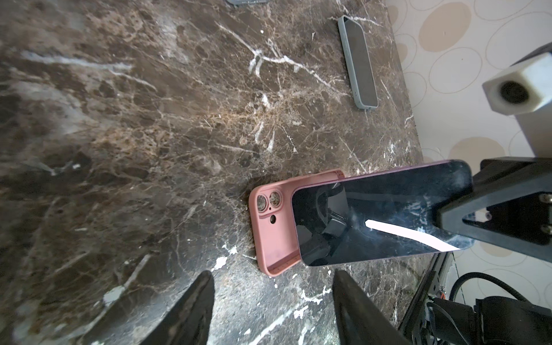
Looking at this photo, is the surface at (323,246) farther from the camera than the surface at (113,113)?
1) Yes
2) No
1
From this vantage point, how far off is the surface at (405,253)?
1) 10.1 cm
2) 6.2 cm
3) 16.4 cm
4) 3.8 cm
3
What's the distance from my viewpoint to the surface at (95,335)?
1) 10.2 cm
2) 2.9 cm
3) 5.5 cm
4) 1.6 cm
1
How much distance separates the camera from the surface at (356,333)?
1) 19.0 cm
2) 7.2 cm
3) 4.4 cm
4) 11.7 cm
2
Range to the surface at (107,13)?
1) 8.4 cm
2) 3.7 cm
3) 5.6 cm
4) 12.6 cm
4
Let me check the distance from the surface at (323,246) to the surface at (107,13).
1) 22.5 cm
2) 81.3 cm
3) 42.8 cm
1
